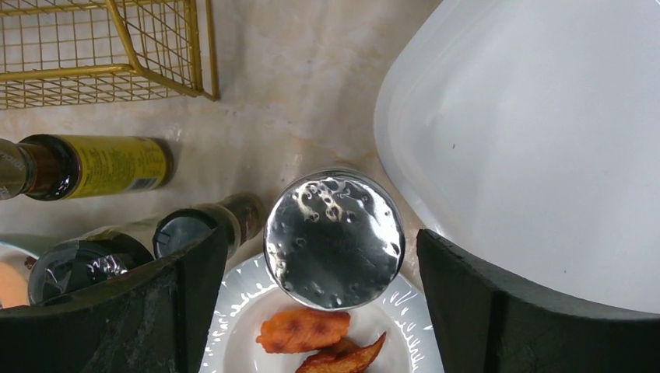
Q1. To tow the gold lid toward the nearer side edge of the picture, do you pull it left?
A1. yes

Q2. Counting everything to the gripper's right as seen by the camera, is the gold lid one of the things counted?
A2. no

